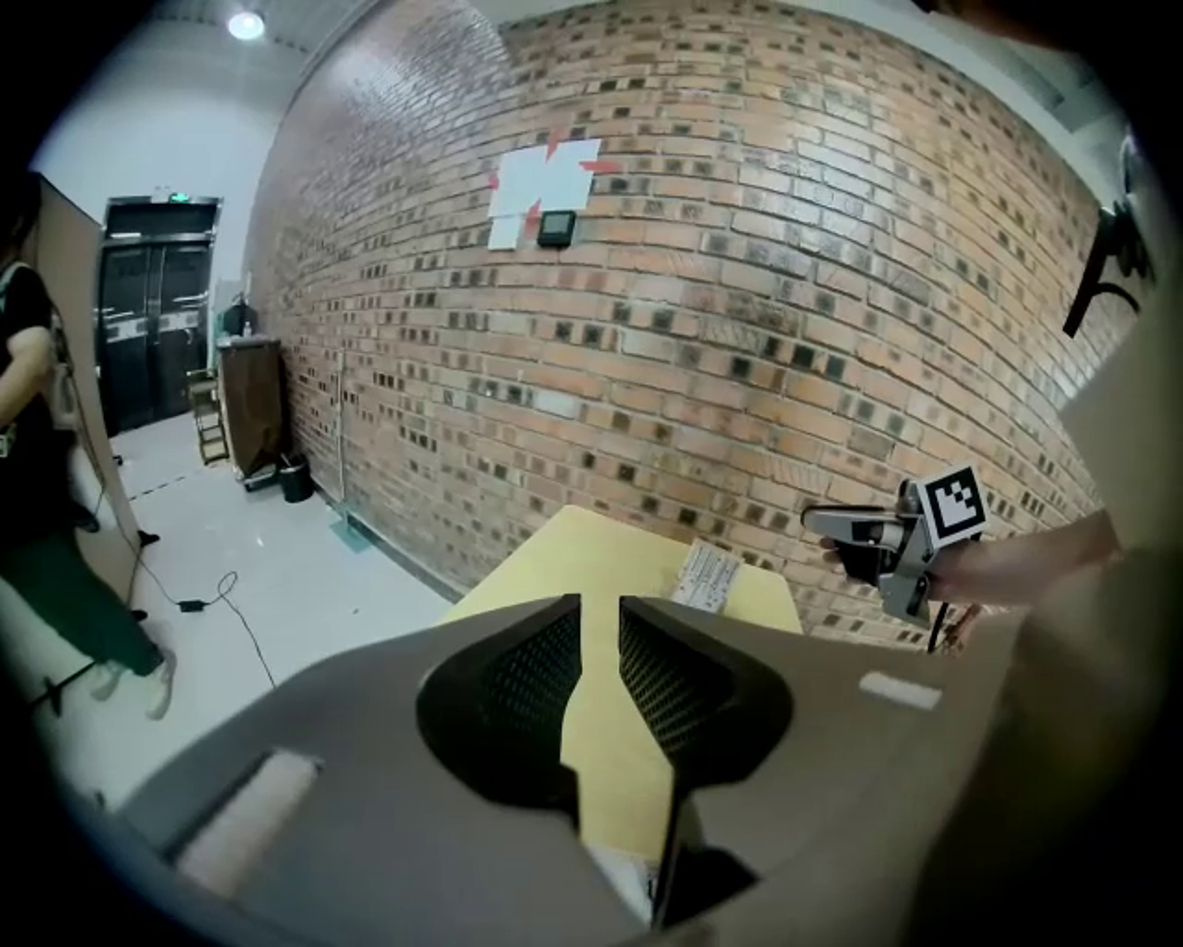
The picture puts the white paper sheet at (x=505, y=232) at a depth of 58 centimeters.
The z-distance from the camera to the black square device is 53 centimeters.
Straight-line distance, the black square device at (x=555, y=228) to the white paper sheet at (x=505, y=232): 16 centimeters.
